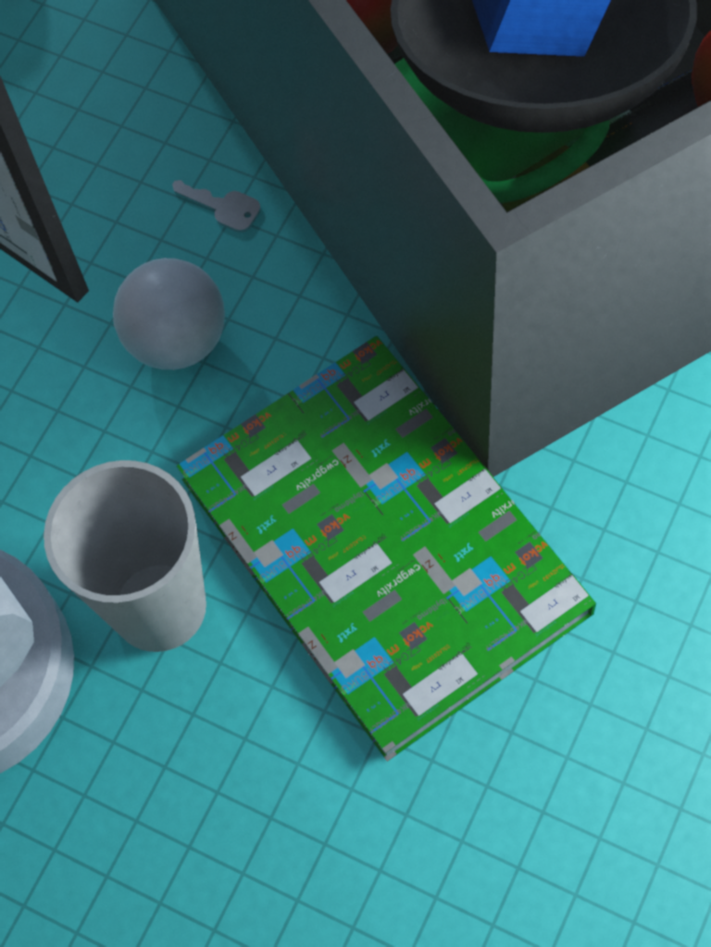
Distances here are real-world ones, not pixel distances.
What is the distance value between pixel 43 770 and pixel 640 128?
16.82 inches

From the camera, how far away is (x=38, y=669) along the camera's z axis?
2.507 ft

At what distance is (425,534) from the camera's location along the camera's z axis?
79.8cm

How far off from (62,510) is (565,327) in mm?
234

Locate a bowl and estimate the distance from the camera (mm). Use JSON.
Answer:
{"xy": [540, 77], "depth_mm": 749}

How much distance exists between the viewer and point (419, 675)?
0.770 meters

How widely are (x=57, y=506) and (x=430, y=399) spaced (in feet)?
0.710

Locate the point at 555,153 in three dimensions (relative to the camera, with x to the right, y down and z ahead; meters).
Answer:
(0.100, -0.160, 0.822)

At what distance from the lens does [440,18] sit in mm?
760

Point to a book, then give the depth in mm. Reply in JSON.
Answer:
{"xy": [385, 546], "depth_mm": 796}

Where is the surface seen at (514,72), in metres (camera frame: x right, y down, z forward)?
(0.072, -0.183, 0.752)

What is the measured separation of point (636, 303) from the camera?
74.1cm

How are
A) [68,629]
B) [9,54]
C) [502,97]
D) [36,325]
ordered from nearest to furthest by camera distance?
[502,97] → [68,629] → [36,325] → [9,54]

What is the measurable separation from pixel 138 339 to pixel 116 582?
121 mm

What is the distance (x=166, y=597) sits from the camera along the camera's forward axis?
0.721 m

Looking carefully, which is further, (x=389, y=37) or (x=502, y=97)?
(x=389, y=37)

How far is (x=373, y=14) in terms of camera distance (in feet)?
2.672

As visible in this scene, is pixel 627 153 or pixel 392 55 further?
pixel 392 55

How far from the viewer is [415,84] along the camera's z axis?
0.776 m
